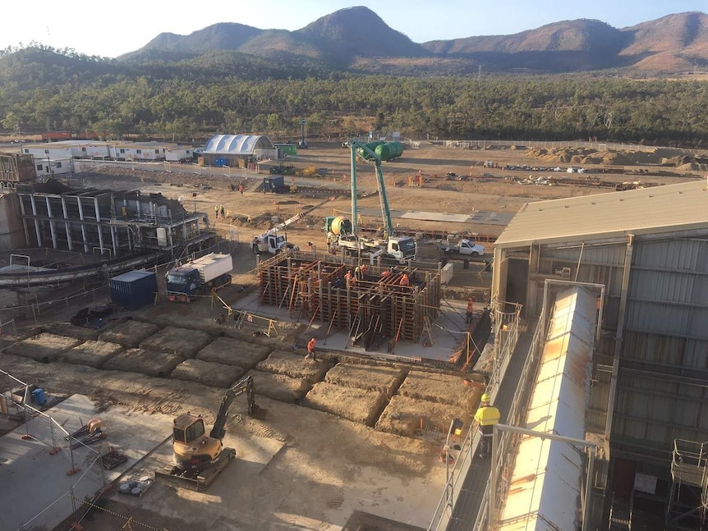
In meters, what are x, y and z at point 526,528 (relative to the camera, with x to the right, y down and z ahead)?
(2.33, 3.55, 7.65)

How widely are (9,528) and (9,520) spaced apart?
28 cm

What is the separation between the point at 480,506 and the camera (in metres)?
10.0

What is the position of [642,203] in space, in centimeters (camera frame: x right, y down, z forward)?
(1070, -228, 2105)

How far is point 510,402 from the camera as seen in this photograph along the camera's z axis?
44.3 ft

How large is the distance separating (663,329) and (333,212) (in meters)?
35.4

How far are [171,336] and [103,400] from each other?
550 centimetres

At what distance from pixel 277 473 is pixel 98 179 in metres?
63.2

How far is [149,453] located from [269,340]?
8433 millimetres

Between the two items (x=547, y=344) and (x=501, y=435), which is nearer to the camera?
(x=501, y=435)

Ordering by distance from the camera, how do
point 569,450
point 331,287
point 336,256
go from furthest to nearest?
point 336,256 → point 331,287 → point 569,450

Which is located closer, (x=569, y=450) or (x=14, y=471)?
(x=569, y=450)

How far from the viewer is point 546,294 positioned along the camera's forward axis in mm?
16406

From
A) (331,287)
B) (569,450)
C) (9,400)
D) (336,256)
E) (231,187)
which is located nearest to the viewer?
(569,450)

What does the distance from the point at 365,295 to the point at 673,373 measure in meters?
12.0

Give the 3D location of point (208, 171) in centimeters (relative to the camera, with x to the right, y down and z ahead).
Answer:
(-1901, -1232, 7406)

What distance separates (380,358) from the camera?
2334 cm

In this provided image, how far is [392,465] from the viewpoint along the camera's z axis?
16.6 metres

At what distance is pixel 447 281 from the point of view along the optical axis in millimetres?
31609

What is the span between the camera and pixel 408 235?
40281mm

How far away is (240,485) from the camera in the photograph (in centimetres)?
1584

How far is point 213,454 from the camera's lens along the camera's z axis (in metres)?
16.0

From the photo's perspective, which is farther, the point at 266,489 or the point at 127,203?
the point at 127,203
